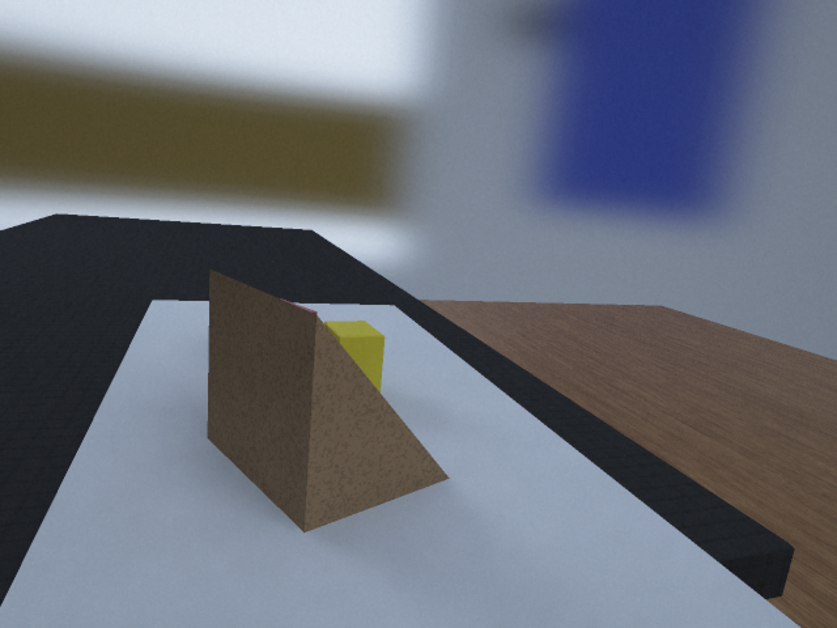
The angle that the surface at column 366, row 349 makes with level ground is 90 deg.
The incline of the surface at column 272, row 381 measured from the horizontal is 90 deg.
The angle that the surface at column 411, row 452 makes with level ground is 90 deg.
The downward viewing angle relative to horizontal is 13 deg.
